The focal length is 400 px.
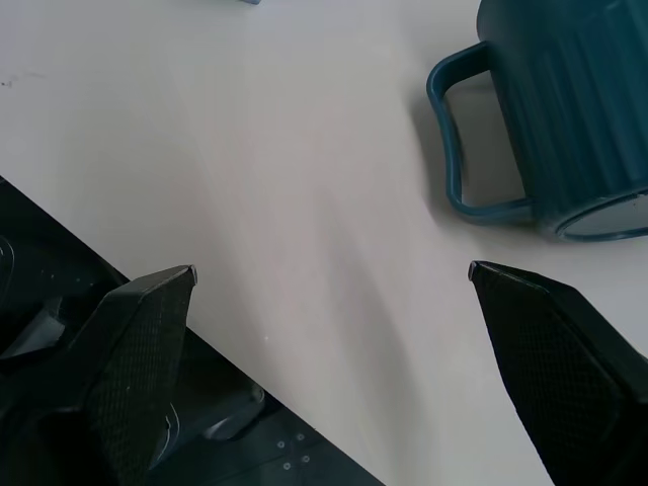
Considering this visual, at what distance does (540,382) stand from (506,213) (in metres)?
0.11

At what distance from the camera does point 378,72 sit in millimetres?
211

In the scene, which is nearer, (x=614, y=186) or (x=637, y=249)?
(x=614, y=186)

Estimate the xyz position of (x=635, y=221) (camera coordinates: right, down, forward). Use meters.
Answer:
(0.124, -0.008, 0.154)

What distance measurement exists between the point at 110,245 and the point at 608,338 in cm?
20.3

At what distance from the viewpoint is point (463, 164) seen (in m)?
0.19

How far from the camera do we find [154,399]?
7.2 centimetres

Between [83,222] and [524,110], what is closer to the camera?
[524,110]

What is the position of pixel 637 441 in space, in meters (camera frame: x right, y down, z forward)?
(0.043, 0.027, 0.053)

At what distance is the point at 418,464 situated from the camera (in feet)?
0.51

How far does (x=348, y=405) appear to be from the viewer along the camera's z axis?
16.5 centimetres

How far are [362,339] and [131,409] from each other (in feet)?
0.40

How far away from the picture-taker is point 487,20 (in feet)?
0.54

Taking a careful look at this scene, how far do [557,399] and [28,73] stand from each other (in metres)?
0.30

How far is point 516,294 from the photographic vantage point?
80 mm

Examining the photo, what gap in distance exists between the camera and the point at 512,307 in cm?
8.2

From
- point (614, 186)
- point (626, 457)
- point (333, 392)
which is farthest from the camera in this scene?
point (333, 392)

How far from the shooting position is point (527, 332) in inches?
2.99

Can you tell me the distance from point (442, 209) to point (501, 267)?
9.6 centimetres

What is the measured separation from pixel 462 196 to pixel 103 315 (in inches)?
6.33

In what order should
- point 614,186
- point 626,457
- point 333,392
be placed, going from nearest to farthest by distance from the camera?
point 626,457
point 614,186
point 333,392

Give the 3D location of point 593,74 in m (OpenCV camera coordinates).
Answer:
(0.088, -0.053, 0.126)

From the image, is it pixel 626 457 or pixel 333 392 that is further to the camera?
pixel 333 392
